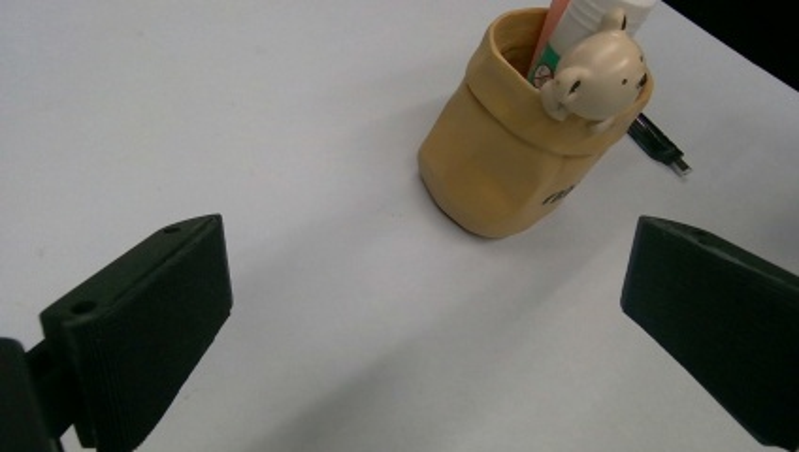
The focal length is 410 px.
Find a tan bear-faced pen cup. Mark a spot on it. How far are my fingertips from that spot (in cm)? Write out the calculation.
Where the fingertips would meet: pixel (434, 253), depth ≈ 11.4 cm
Tan bear-faced pen cup: pixel (505, 157), depth ≈ 16.1 cm
Ahead = object depth − fingertip depth = 16.1 − 11.4 = 4.7 cm
Right of the fingertips ≈ 3.2 cm
Down from the fingertips ≈ -3.5 cm
Straight-line distance = √(ahead² + right² + down²) = √(4.7² + 3.2² + (-3.5)²) = 6.7 cm
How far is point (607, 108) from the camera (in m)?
0.128
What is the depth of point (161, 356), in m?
0.067
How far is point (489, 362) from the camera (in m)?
0.167
